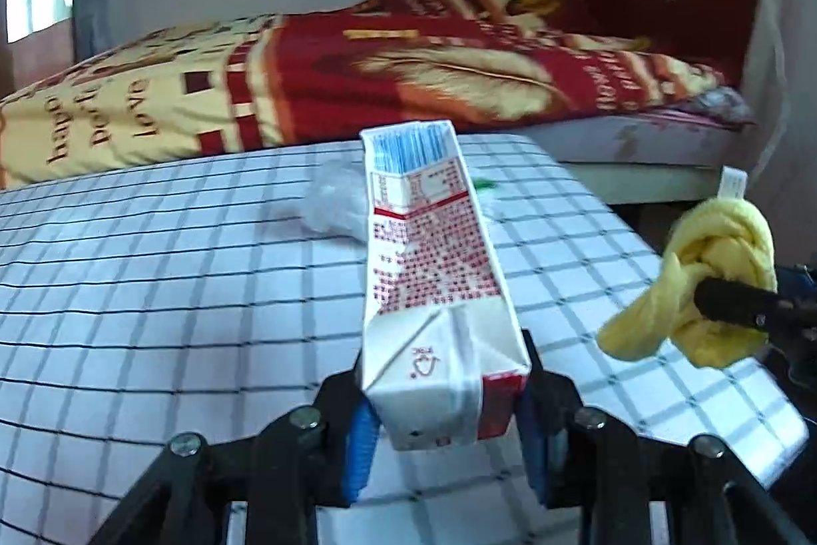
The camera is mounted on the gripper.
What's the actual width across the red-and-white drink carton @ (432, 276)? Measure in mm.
34 mm
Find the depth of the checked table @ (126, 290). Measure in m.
0.261 m
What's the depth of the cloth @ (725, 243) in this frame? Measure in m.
0.154 m
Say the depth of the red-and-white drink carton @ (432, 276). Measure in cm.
10.1 cm
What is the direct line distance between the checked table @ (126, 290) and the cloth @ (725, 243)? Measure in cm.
41.0 cm
